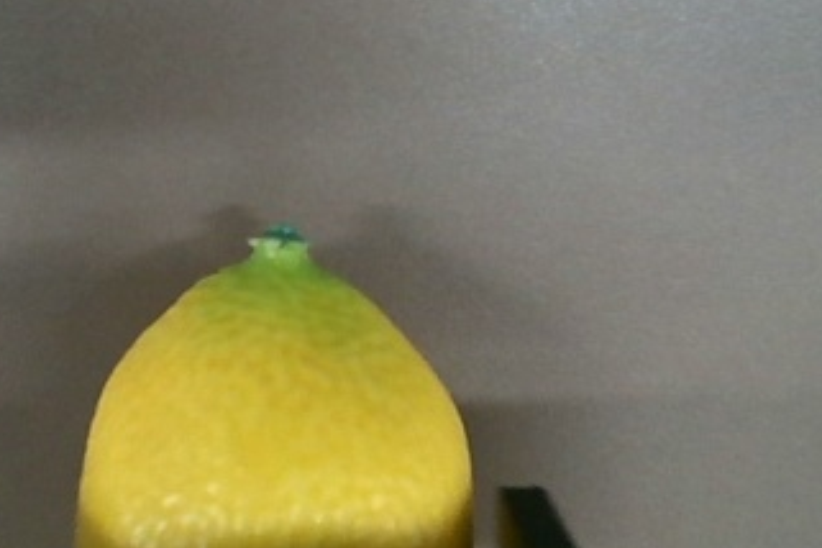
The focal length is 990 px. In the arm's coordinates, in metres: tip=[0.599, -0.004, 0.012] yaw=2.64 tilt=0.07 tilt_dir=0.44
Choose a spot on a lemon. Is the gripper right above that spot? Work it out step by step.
Lemon: at (275, 536)
Where the gripper would land: (230, 510)
Gap right in the image ~ 0.009 m
Gap up in the image ~ 0.021 m (measured parallel to the ground, though from here the point appears below the landing spot)
Image right, in the arm's axes = (cos(yaw), sin(yaw)) = (cos(2.64), sin(2.64)) = (-0.877, 0.481)
Image up, in the arm's axes = (-sin(yaw), cos(yaw)) = (-0.481, -0.877)
Move = gap right * image right + gap up * image up = 0.009 * (-0.877, 0.481) + 0.021 * (-0.481, -0.877) = (-0.018, -0.014) m
Target = tip + move = (0.599, -0.004) + (-0.018, -0.014) = (0.581, -0.018) m
Distance to move = sqrt((-0.018)**2 + (-0.014)**2) = 0.023 m
Lined up (within 0.02 m)? 0.023 >= 0.02, so no
